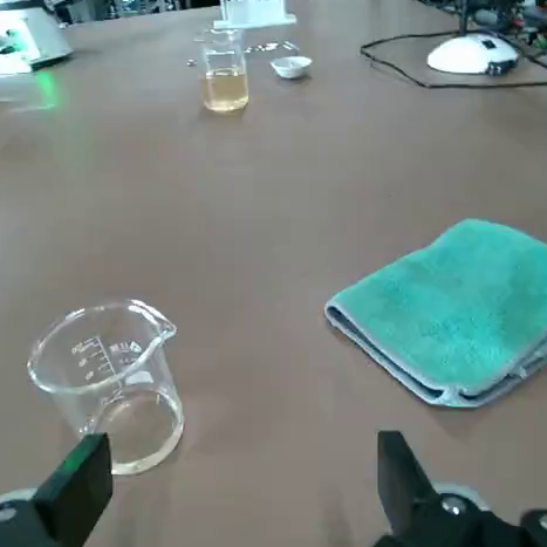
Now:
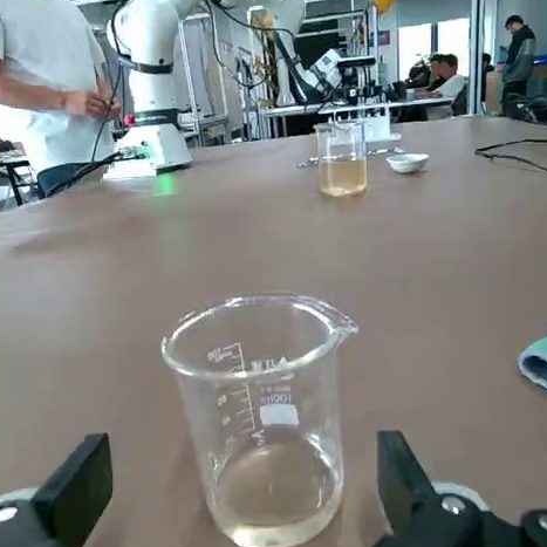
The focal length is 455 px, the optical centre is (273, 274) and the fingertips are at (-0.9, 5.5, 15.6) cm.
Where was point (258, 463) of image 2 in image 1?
[122, 415]
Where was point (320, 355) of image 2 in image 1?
[148, 356]
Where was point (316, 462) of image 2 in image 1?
[165, 408]
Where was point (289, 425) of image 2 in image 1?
[146, 383]
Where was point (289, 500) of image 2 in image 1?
[145, 441]
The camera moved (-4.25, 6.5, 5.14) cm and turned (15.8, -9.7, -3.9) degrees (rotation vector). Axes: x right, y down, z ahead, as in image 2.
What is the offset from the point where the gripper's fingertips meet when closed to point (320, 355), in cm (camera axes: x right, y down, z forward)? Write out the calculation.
Match in image 1: (148, 356)
Lens distortion: small
Corrected for the turn = (148, 356) rotated by (-15.8, 9.7, 3.9) degrees = (211, 484)
Shift in y = 484 - 355 = 129 px
Pixels from centre = 484 - 274 = 210 px
Depth = (focal length * move down - pixels from centre * move ahead) / shift = (455 * 6.5 - 210 * 5.14) / 129 = (2957.5 - 1079.4) / 129 = 1878.1 / 129 = 14.6 cm
Right of the camera = (x - centre x) * depth / focal length = (320 - 273) * 14.6 / 455 = 1.5 cm
Down from the camera = (y - centre y) * depth / focal length = (355 - 274) * 14.6 / 455 = 2.6 cm
Offset = (right, down, depth) - fingertips = (1.5, 2.6, 14.6) - (-0.9, 5.5, 15.6) = (2.4, -2.9, -1.0) cm
Is that point where the fingertips would close? no
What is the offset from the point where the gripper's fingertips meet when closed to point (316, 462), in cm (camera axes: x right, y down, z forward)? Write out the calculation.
Match in image 1: (165, 408)
Lens distortion: small
Corrected for the turn = (165, 408) rotated by (-15.8, 9.7, 3.9) degrees = (222, 548)
Shift in x = 222 - 316 = -94 px
Pixels from centre = 222 - 273 = -51 px
Depth = (focal length * move right - pixels from centre * move ahead) / shift = (455 * (-4.25) - (-51) * 5.14) / (-94) = (-1933.75 - (-262.14)) / (-94) = -1671.61 / (-94) = 17.8 cm
Right of the camera = (x - centre x) * depth / focal length = (316 - 273) * 17.8 / 455 = 1.7 cm
Down from the camera = (y - centre y) * depth / focal length = (462 - 274) * 17.8 / 455 = 7.4 cm
Offset = (right, down, depth) - fingertips = (1.7, 7.4, 17.8) - (-0.9, 5.5, 15.6) = (2.6, 1.9, 2.2) cm
Is that point where the fingertips would close? no
